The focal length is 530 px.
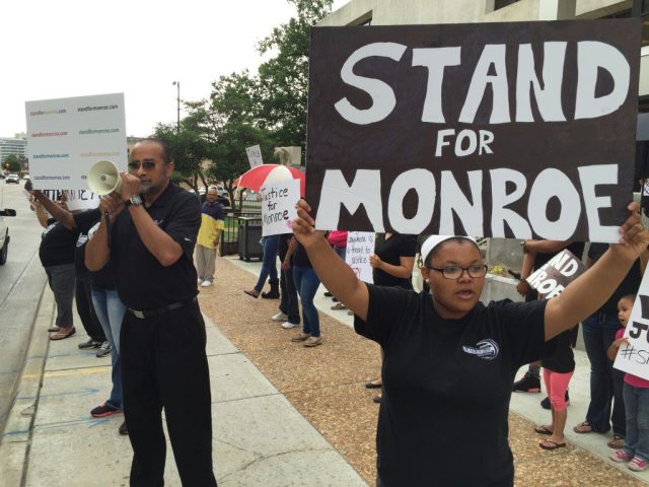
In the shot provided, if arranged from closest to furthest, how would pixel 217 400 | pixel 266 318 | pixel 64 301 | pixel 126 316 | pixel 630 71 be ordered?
pixel 630 71, pixel 126 316, pixel 217 400, pixel 64 301, pixel 266 318

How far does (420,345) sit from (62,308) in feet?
18.5

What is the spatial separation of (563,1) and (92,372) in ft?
31.1

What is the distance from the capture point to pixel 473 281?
6.07 feet

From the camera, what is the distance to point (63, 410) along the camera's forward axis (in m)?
4.30

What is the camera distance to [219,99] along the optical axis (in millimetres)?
24891

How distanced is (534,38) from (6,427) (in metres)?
4.38

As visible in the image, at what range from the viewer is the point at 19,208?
94.0ft

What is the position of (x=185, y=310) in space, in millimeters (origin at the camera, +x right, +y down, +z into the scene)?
(-731, 354, 2799)

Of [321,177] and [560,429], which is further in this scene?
[560,429]

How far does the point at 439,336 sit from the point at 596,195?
29.4 inches

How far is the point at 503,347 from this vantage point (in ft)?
6.07

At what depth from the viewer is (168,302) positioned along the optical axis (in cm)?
274

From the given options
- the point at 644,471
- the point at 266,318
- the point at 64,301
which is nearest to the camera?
the point at 644,471

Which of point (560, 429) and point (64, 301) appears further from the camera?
point (64, 301)

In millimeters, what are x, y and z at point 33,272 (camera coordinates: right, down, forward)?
(-6183, 615, 11359)

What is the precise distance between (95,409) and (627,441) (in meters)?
3.89

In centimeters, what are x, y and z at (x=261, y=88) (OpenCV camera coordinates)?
(-396, -965, 3331)

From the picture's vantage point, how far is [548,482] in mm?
3340

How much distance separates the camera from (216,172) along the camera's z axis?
2341 cm

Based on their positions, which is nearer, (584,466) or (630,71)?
(630,71)

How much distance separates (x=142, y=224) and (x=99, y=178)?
56 centimetres

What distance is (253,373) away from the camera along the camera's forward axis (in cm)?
522
